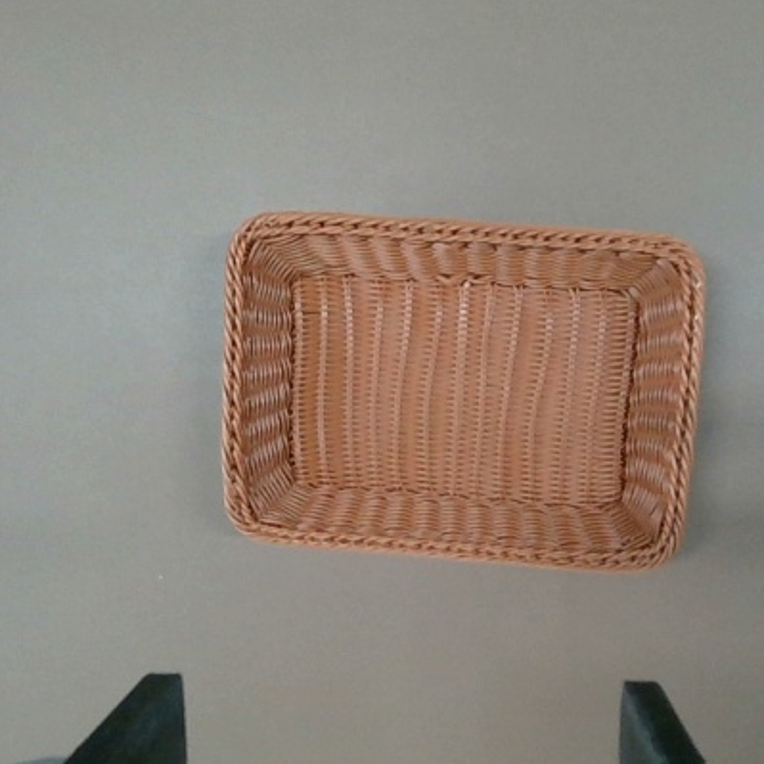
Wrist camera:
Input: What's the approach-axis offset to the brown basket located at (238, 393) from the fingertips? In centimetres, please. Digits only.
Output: 39.9
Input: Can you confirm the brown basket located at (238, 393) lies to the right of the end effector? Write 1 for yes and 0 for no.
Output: 0
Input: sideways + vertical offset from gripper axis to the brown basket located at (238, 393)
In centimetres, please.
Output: 14.9 to the left / 6.3 up
